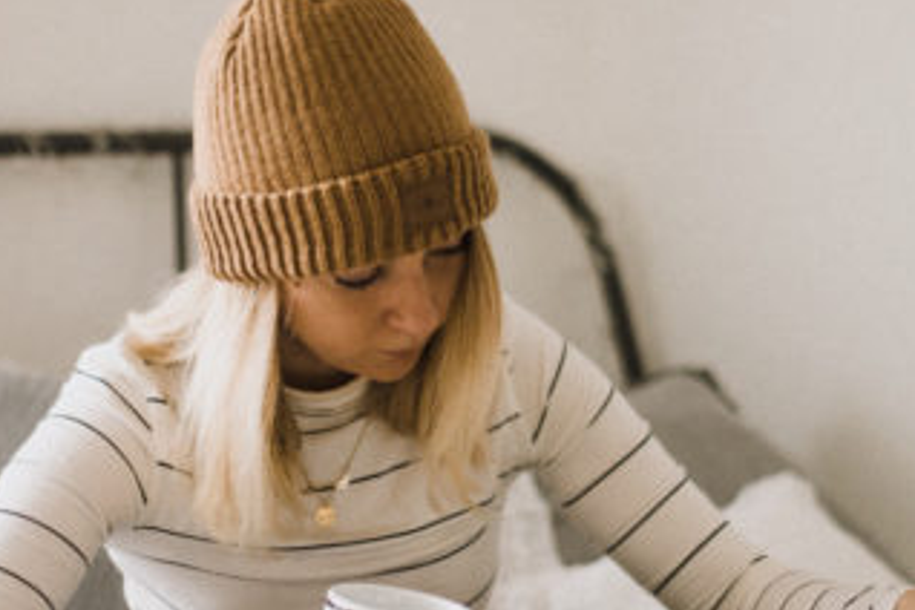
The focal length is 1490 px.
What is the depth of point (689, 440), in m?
1.87
